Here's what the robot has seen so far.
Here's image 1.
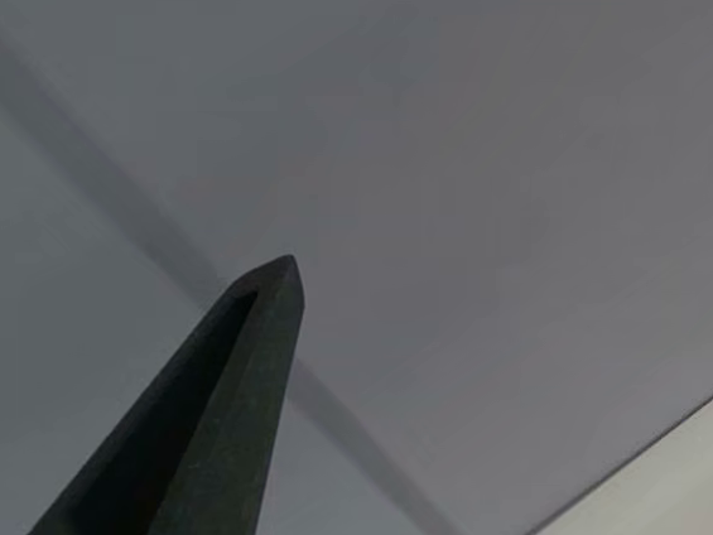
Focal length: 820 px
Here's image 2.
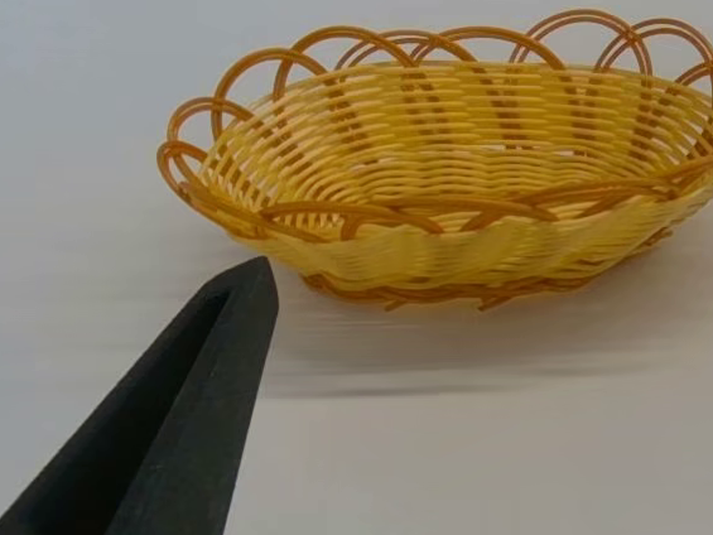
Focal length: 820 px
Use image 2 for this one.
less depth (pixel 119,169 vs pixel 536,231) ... pixel 536,231
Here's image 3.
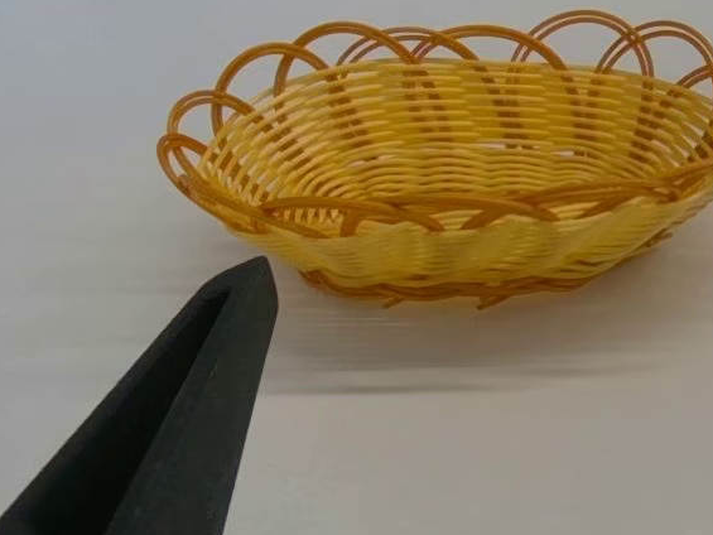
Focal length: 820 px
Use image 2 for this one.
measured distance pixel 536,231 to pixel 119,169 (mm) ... 202
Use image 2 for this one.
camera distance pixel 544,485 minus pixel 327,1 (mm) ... -273
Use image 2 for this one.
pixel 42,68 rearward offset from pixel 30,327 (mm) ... 160
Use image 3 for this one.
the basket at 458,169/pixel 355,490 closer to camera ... pixel 355,490
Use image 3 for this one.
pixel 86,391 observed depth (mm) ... 255
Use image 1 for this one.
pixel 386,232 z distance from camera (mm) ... 302
